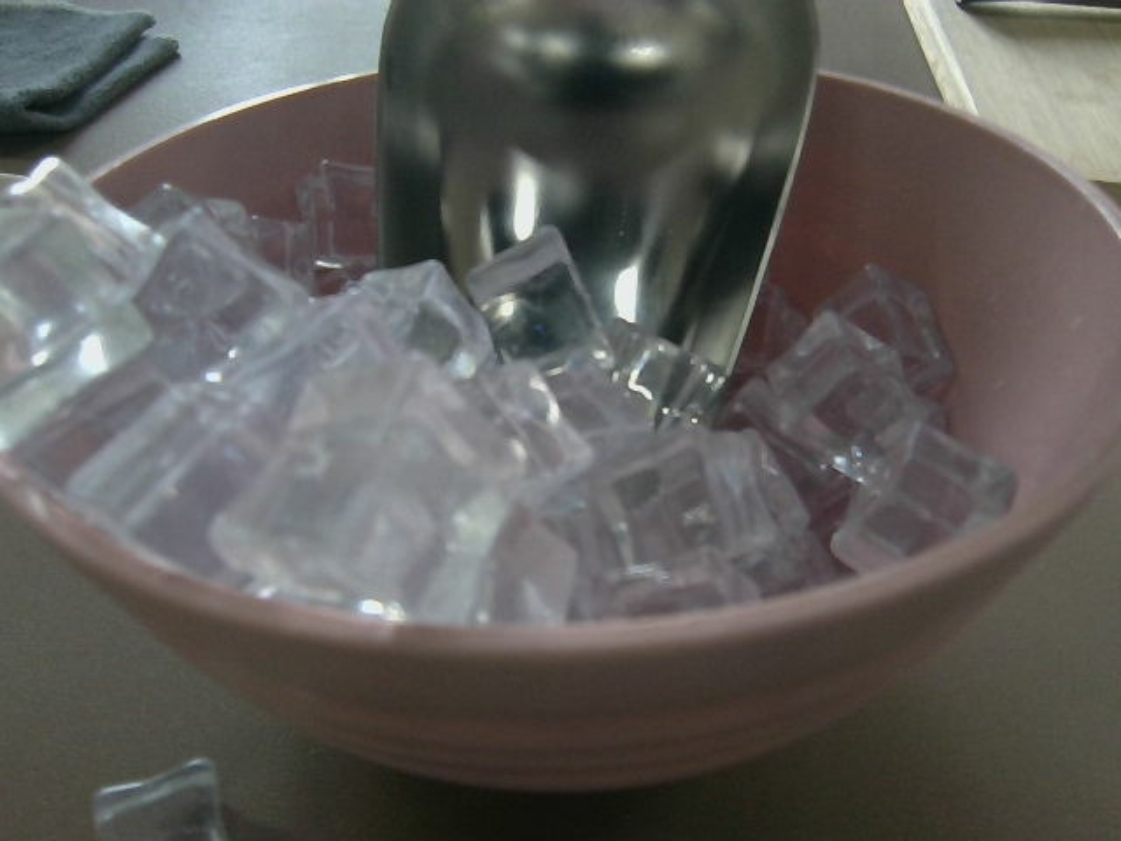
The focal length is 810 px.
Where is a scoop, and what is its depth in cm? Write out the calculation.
Pixel: (636, 127)
Endpoints: (380, 184), (787, 184)
Apparent size = 787 - 380 = 407 px
Actual size ≈ 9.7 cm
Depth = focal length · actual size / apparent size = 810 · 9.7 / 407 = 19.3 cm
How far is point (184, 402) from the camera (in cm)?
12.6
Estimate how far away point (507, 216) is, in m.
0.188
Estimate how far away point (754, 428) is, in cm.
18.5
